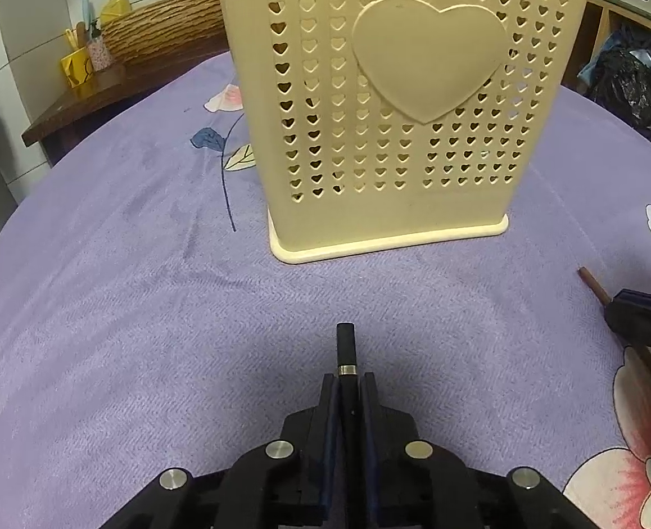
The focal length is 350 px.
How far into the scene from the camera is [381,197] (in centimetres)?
14.9

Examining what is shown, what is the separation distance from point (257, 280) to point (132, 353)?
70mm

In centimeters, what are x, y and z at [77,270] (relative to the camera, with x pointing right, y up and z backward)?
(-15.6, 0.0, -17.7)

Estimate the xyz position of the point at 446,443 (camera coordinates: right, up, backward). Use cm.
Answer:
(4.4, -6.5, -10.8)

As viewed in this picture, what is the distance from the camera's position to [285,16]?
84mm

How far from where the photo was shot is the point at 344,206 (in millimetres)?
150

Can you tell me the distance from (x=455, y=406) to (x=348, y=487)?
0.051 metres

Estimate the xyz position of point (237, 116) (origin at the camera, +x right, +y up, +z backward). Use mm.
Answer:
(-81, 136, -288)

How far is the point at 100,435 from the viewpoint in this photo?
11.2 centimetres

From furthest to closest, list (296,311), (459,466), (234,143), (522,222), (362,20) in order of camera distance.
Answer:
(234,143) > (522,222) > (296,311) > (362,20) > (459,466)

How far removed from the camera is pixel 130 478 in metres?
0.101

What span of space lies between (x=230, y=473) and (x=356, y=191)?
0.380ft

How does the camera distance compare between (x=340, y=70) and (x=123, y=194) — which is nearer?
(x=340, y=70)

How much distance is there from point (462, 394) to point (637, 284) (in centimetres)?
14.7

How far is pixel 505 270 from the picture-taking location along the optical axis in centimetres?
15.9

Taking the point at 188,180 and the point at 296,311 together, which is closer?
the point at 296,311

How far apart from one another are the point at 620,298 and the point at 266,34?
191 millimetres

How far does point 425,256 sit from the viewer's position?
167mm

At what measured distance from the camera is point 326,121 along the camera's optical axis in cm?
11.6

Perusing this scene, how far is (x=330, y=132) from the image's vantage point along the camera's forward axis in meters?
0.120

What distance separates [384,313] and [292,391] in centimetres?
5.2

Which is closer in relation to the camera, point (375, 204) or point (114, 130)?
point (375, 204)

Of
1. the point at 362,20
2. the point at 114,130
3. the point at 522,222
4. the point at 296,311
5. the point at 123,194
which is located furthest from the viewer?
the point at 114,130
